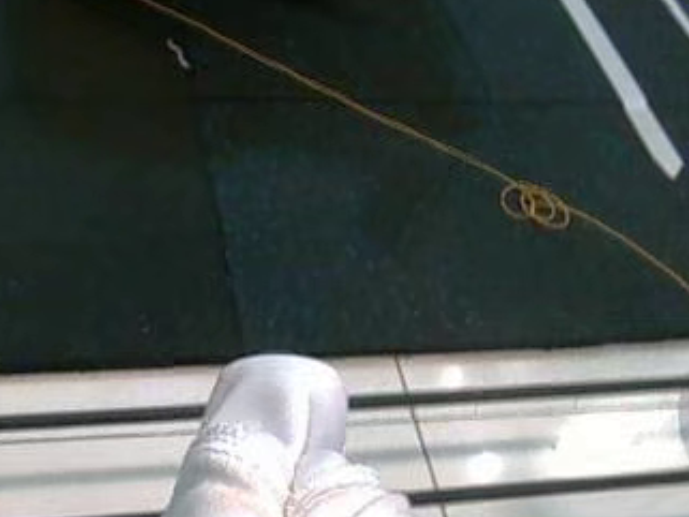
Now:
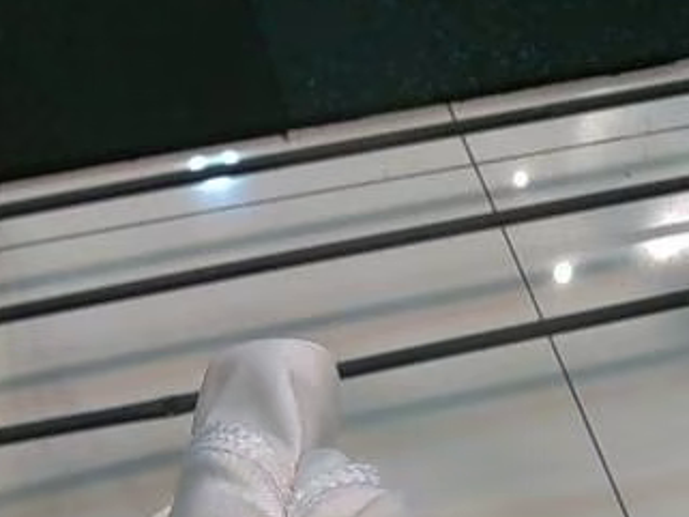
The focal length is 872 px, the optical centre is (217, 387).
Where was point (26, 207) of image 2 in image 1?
out of view
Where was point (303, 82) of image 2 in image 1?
[263, 319]
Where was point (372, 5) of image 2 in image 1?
[334, 254]
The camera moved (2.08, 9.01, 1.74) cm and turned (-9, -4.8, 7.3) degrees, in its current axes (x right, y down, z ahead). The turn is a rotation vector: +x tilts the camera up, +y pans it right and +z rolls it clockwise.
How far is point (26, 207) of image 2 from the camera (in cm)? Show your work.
In image 1: out of view, so can't triangulate
Depth by eye: about 74.1 cm
